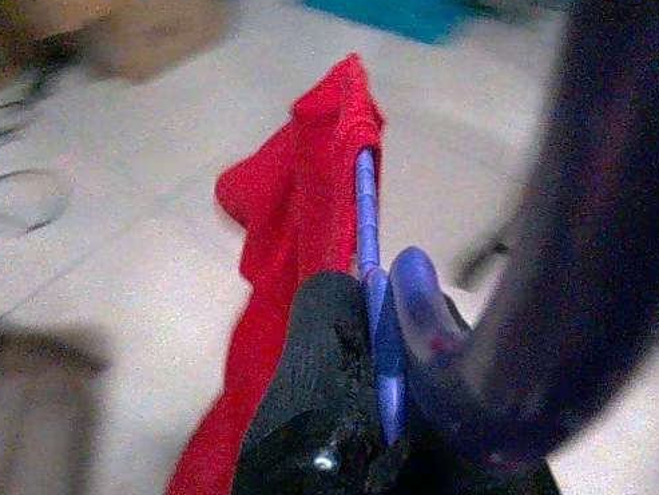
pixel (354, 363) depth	6.7 cm.
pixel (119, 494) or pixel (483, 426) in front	Pixel (483, 426).
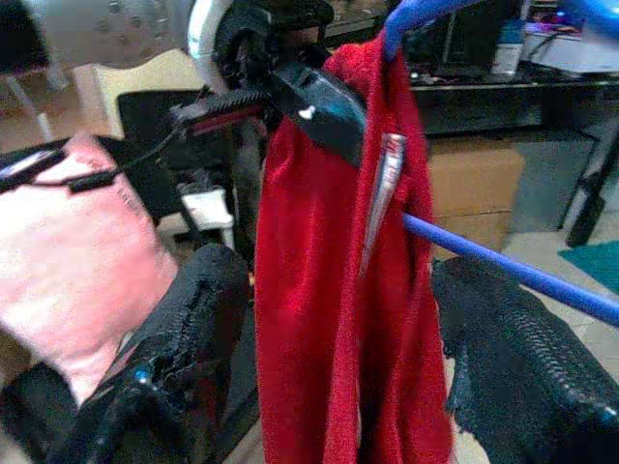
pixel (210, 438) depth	7.0 cm.
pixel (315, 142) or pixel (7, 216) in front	Pixel (315, 142).
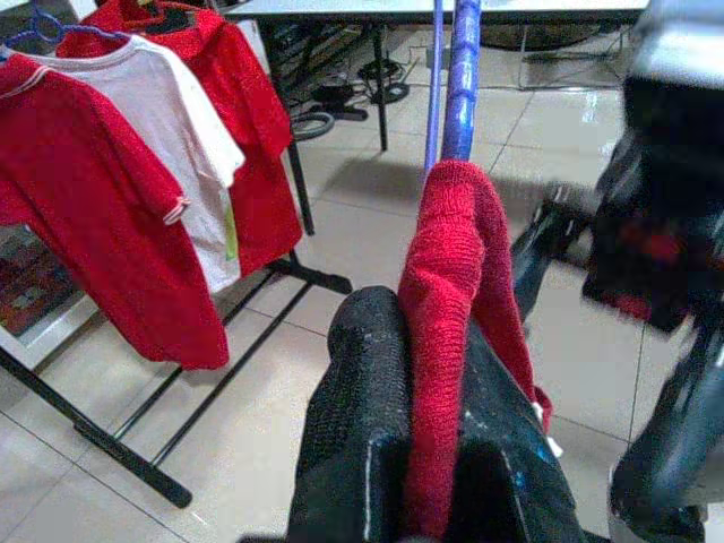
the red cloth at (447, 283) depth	7.0 cm.
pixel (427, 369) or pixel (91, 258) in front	Pixel (427, 369).
